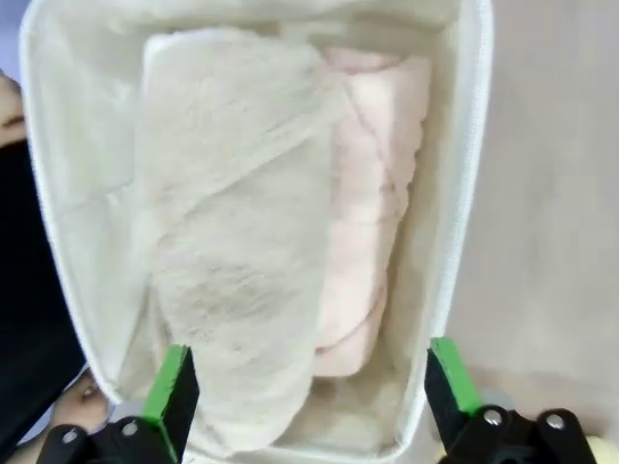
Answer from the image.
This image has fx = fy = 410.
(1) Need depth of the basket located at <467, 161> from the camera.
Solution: 6.0 in
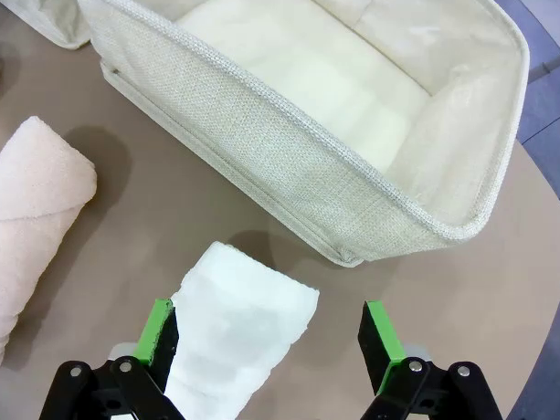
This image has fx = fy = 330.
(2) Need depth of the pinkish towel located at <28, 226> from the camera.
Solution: 6.4 in
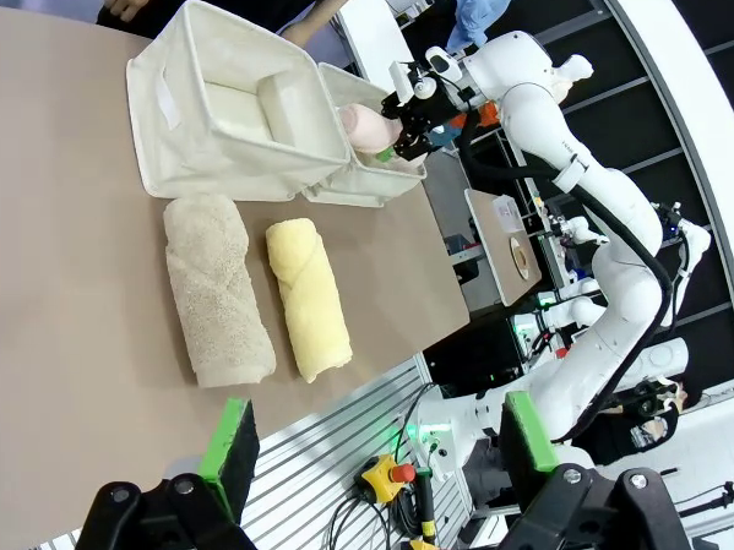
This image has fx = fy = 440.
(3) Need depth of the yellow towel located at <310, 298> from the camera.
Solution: 22.8 in
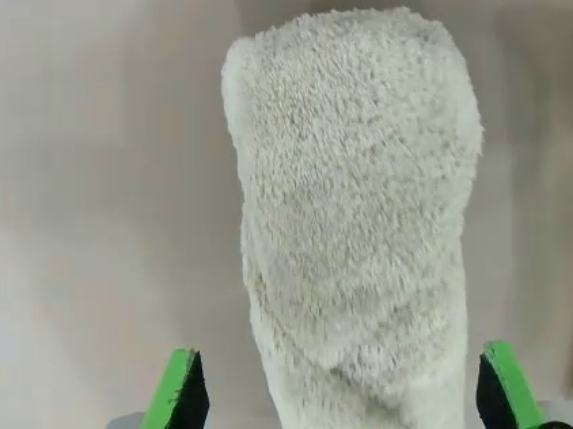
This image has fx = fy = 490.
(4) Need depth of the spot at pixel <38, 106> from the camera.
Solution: 8.8 in
